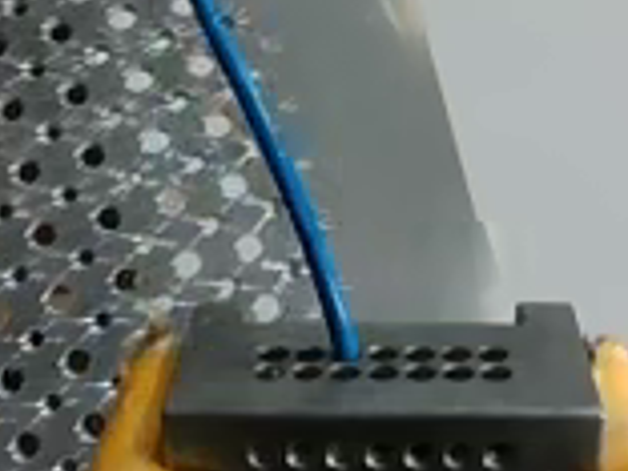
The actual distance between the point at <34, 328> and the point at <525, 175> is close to 16.4cm.
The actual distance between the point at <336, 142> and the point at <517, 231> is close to 6.8cm.
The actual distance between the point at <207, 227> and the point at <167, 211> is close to 1.3cm.
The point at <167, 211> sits 37.5cm from the camera.
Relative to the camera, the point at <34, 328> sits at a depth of 36.8cm.
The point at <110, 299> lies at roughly 37.0cm from the camera.
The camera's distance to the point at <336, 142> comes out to 38.2cm.
